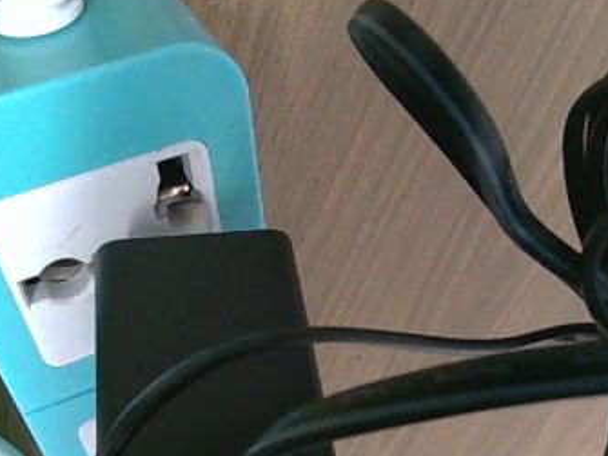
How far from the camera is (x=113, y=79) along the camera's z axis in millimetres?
92

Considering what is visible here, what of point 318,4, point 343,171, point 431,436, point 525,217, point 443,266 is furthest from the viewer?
point 431,436

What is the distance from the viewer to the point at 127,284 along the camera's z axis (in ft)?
0.269

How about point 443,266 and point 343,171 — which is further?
point 443,266

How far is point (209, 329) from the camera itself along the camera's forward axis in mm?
79

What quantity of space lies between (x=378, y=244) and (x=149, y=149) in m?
0.088

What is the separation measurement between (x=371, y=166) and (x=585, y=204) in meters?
0.082

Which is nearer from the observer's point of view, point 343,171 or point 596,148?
point 596,148

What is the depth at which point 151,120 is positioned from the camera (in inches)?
3.81

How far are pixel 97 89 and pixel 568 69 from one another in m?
0.119

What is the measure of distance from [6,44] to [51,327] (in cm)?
4.3

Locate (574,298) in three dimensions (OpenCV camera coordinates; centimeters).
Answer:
(8.3, 2.2, 22.8)

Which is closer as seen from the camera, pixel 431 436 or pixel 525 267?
pixel 525 267

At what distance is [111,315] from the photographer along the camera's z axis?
0.079 meters

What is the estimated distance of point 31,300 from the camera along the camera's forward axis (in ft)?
0.343

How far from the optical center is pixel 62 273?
108mm

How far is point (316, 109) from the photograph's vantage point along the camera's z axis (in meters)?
0.147

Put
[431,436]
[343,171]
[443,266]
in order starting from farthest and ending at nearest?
[431,436] > [443,266] > [343,171]

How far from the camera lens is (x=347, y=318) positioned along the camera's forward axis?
18.8 centimetres

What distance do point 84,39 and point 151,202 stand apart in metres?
0.024

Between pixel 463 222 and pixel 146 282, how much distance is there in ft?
0.389

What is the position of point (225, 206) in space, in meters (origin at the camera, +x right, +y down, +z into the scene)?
(-0.012, -0.003, 0.111)

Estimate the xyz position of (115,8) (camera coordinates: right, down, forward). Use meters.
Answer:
(-0.027, -0.031, 0.102)
